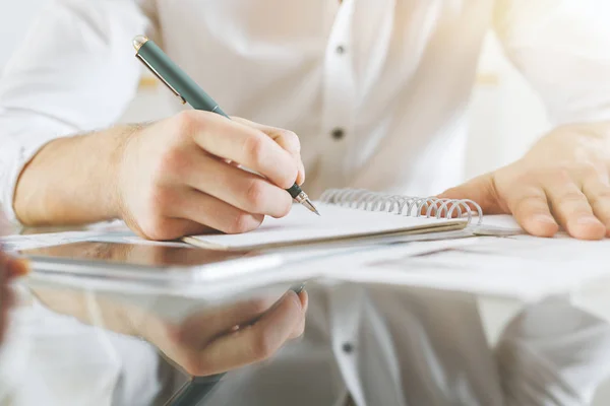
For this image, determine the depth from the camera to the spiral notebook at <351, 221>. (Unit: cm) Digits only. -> 48.4
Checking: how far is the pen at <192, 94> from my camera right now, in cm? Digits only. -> 50.6
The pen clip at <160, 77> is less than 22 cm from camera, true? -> no
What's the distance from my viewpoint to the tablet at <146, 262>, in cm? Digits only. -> 40.3
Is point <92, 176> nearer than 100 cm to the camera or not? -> yes
